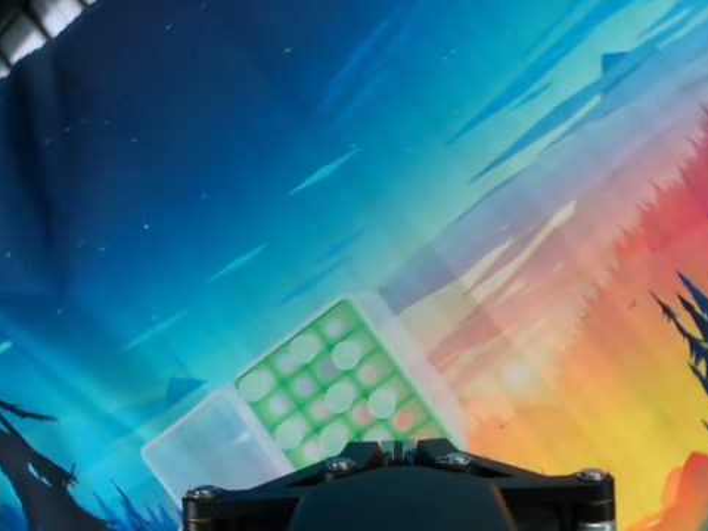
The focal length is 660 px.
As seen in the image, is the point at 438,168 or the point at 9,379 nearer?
the point at 438,168

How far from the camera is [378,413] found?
1.267 ft

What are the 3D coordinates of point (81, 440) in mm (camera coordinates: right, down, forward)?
(-220, 142, 560)

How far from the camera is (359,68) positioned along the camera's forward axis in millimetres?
518

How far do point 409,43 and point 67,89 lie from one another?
10.82 inches

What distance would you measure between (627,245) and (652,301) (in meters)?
0.05

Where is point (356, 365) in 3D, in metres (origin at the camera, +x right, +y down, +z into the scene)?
(0.001, 0.058, 0.387)

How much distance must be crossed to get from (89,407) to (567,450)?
38.2 centimetres

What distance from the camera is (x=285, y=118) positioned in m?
0.53

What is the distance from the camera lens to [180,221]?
0.54m

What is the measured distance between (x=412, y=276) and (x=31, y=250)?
0.974 ft

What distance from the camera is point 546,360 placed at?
502 mm

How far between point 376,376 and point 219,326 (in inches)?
7.78

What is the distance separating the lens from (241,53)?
1.744 feet

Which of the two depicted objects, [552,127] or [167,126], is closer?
[552,127]

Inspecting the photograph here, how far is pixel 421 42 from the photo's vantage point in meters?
0.51

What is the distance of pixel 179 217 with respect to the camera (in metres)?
0.54

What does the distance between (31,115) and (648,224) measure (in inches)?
19.06

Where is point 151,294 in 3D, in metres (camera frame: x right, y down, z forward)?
(-0.162, 0.023, 0.549)

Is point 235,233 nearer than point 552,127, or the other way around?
point 552,127

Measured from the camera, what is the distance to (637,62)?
19.10 inches
